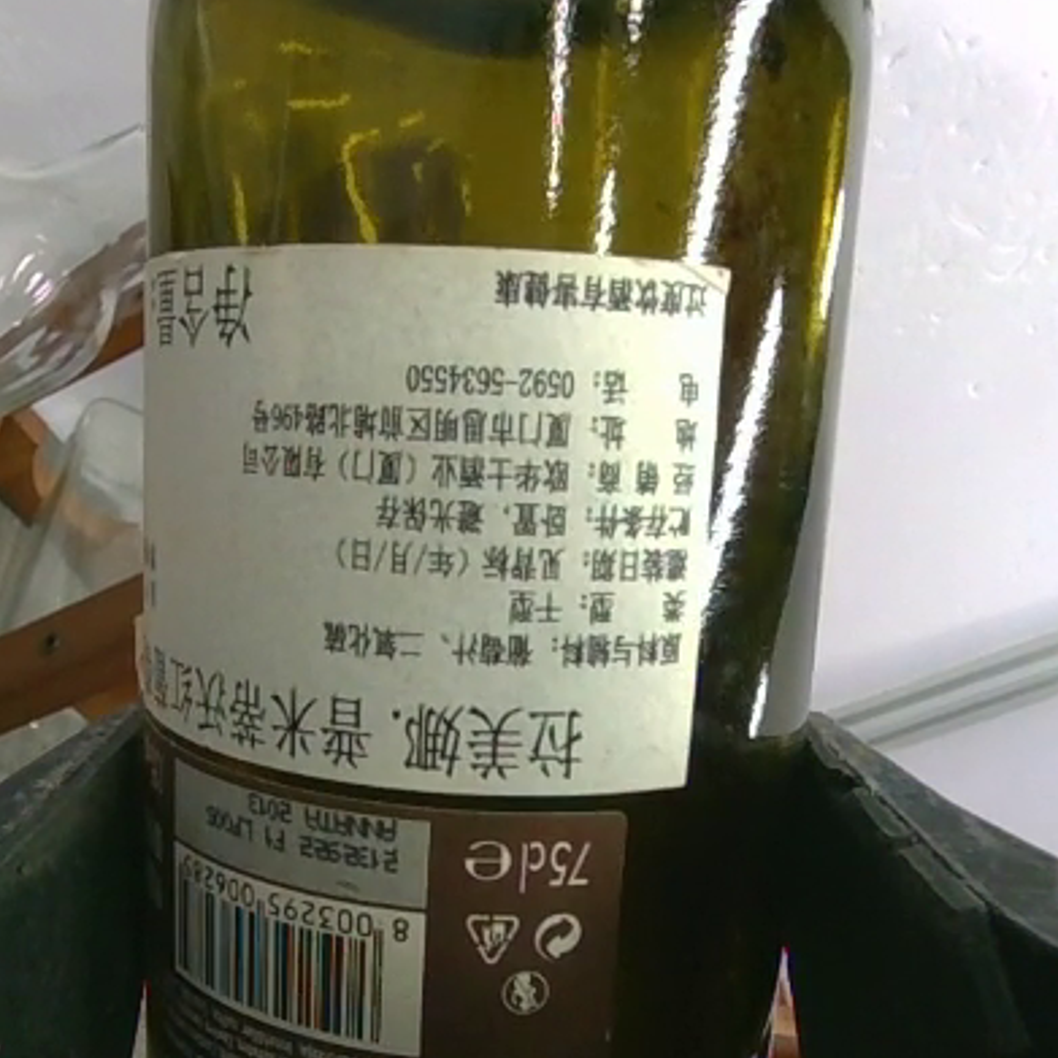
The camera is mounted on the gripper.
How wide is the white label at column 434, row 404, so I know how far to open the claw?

5.2 cm.

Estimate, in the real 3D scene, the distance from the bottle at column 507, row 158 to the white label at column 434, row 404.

2.0 cm.

